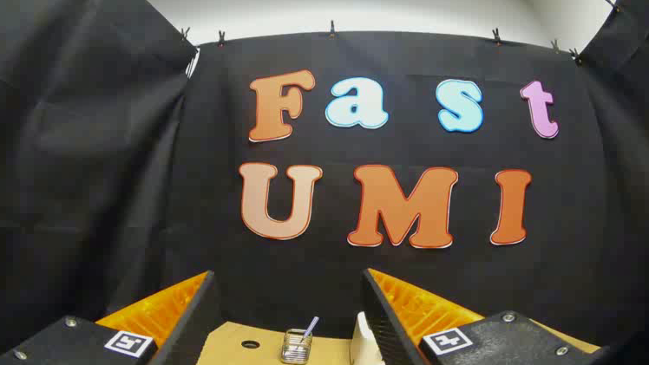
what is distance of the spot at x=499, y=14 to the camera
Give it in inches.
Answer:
The camera is 55.6 inches from the spot at x=499, y=14.
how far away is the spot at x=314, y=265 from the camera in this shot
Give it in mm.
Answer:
Approximately 866 millimetres.
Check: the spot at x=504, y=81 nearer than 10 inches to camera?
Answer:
No
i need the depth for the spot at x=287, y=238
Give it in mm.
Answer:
I'd estimate 896 millimetres.
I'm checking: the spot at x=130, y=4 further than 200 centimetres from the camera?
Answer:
No
